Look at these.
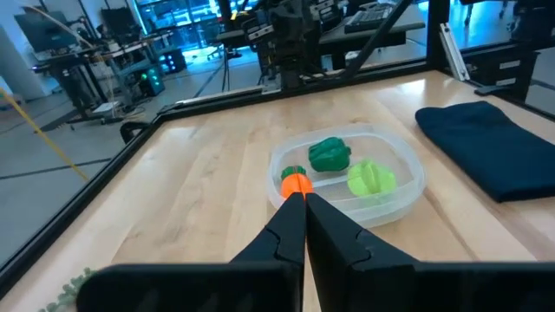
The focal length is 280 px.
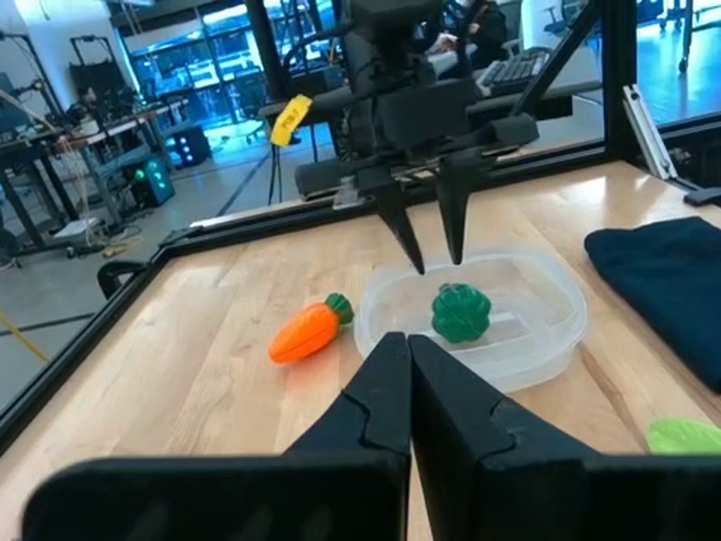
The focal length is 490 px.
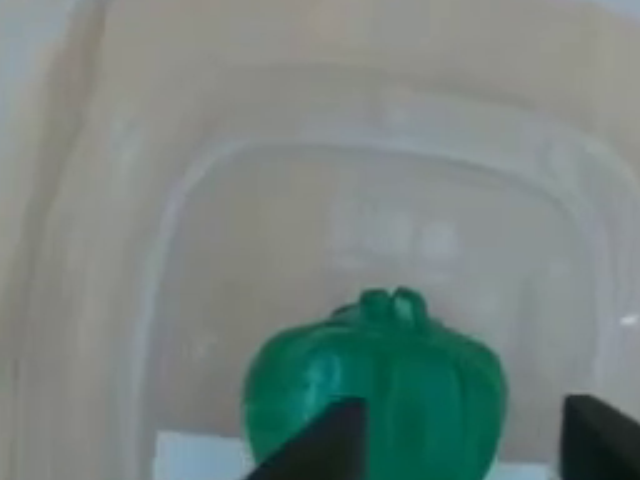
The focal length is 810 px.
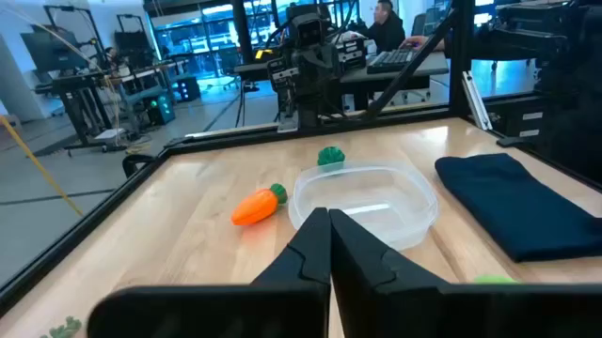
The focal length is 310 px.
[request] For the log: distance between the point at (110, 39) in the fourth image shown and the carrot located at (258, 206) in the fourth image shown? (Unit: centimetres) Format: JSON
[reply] {"estimate_cm": 443.8}
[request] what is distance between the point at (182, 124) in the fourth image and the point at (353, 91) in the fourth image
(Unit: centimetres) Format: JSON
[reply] {"estimate_cm": 319.2}
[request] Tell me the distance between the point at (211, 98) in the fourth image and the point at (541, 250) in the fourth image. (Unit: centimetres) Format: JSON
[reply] {"estimate_cm": 475.6}
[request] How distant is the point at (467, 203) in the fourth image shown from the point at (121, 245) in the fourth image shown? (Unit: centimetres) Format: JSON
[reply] {"estimate_cm": 48.1}
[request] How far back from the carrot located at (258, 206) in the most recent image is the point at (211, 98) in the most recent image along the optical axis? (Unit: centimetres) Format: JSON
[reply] {"estimate_cm": 417.0}
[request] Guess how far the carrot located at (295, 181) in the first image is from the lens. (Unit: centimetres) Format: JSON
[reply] {"estimate_cm": 33.2}
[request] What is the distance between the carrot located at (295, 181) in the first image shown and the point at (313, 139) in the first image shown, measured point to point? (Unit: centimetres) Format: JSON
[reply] {"estimate_cm": 17.4}
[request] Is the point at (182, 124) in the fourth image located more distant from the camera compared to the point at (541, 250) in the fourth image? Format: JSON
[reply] {"estimate": true}
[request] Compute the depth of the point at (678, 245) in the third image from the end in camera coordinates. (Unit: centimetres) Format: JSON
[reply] {"estimate_cm": 44.4}
